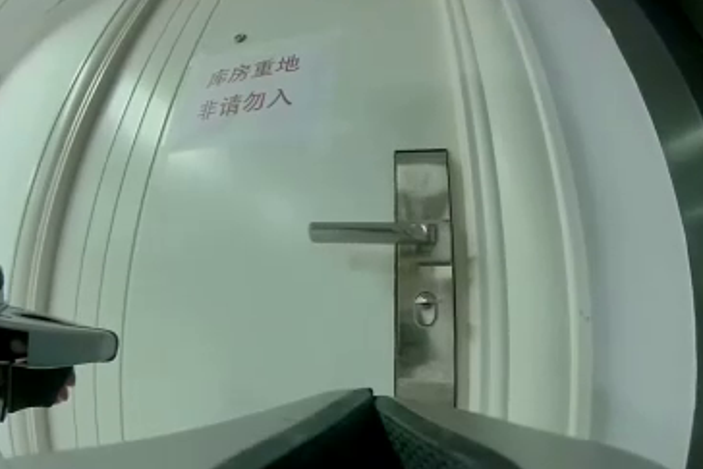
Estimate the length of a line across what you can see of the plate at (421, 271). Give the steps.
True span ≈ 6.9 cm
Opposite edges: (394, 278), (454, 278)
Span in the image = 454 − 394 = 60 px
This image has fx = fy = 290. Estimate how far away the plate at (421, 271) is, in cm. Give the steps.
Depth = focal length × true span ÷ span in the image = 290 × 6.9 ÷ 60 = 33.4 cm
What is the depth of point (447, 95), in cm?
39.7
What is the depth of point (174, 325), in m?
0.358
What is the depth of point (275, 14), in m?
0.488
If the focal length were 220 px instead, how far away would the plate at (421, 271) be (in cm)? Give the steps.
Depth = focal length × true span ÷ span in the image = 220 × 6.9 ÷ 60 = 25.3 cm
